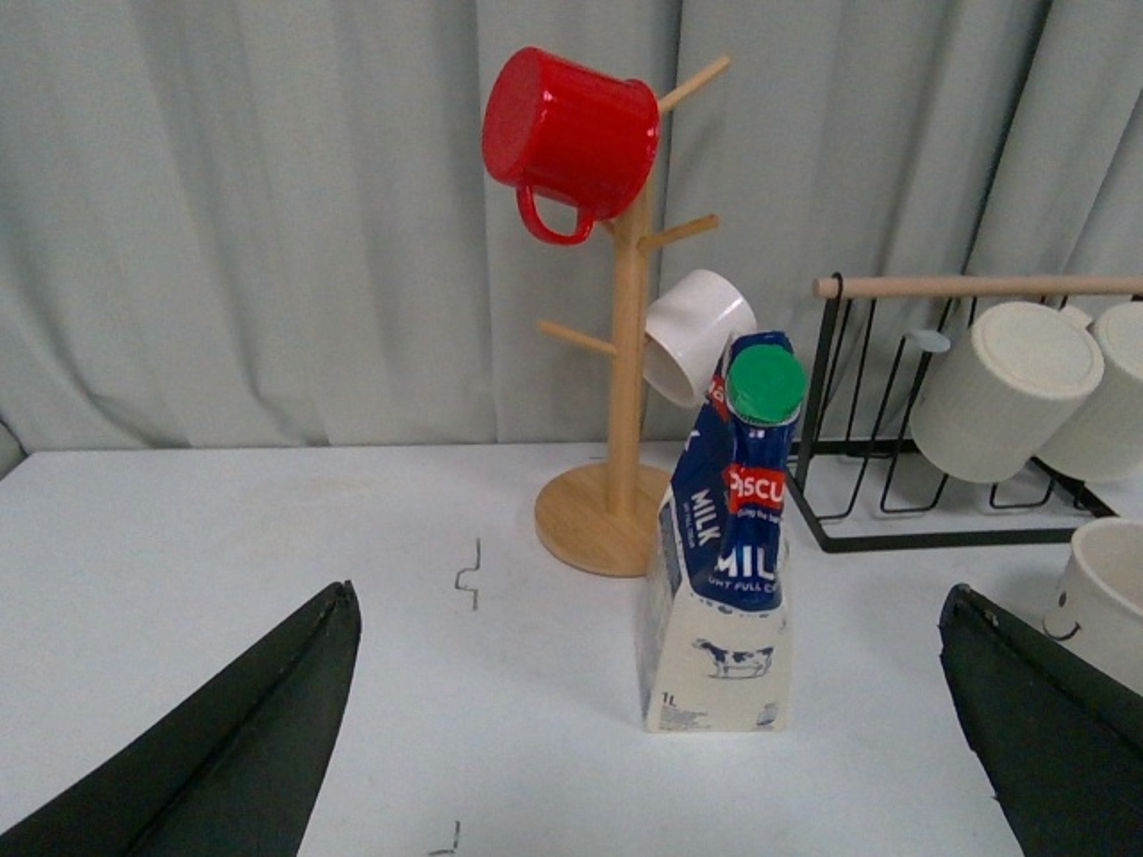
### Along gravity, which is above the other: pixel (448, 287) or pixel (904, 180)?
pixel (904, 180)

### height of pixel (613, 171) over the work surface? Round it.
roughly 26 cm

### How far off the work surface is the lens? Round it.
roughly 33 cm

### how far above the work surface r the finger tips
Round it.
roughly 26 cm

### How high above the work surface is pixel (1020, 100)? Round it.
roughly 28 cm

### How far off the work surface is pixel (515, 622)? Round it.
roughly 0 cm

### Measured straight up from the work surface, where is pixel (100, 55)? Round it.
roughly 31 cm

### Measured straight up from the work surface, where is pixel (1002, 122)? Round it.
roughly 26 cm

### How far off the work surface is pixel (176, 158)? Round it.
roughly 25 cm

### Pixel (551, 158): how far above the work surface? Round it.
roughly 27 cm

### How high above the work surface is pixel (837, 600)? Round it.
roughly 0 cm

